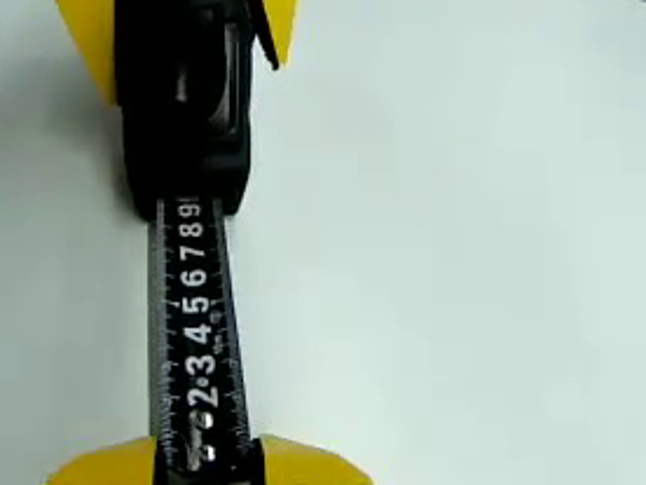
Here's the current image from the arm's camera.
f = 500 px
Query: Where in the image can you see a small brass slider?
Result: not in the image
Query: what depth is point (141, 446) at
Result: 96 millimetres
